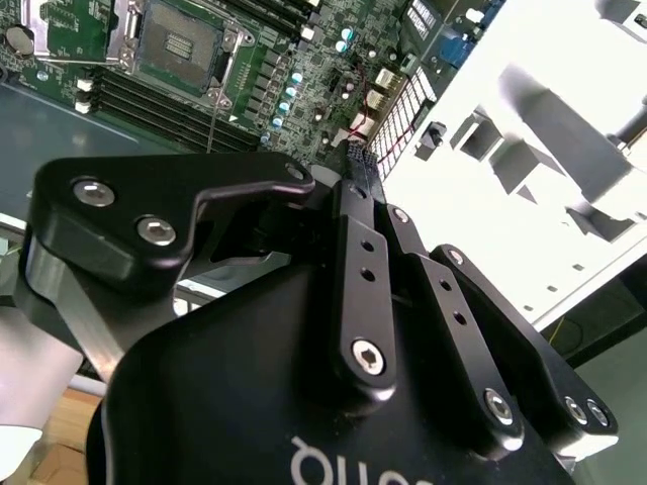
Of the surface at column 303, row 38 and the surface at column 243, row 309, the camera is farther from the surface at column 303, row 38.
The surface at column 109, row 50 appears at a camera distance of 30.1cm.
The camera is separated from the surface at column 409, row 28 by 25.5cm.
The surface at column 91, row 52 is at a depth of 31.6cm.
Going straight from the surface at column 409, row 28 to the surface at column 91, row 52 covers 24.8cm.
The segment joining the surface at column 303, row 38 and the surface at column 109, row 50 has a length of 14.9cm.
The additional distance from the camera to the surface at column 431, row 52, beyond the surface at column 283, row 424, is 14.2cm.
